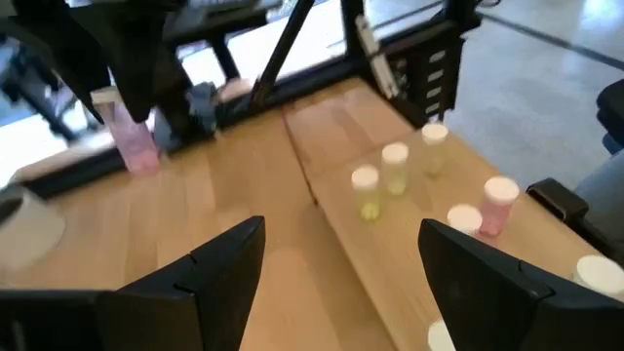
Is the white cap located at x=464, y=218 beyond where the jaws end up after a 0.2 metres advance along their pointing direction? no
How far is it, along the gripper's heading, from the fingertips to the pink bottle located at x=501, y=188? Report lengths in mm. Approx. 154 millimetres.
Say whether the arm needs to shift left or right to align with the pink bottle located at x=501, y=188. It's right for the pink bottle located at x=501, y=188.
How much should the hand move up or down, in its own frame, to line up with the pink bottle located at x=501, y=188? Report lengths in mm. For the arm to point straight at the pink bottle located at x=501, y=188, its up/down shift in the gripper's frame is 44 millimetres down.
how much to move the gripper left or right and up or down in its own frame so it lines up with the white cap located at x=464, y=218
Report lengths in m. The sideways and vertical offset from the gripper's axis to the white cap located at x=464, y=218 is 0.112 metres right and 0.063 metres down.
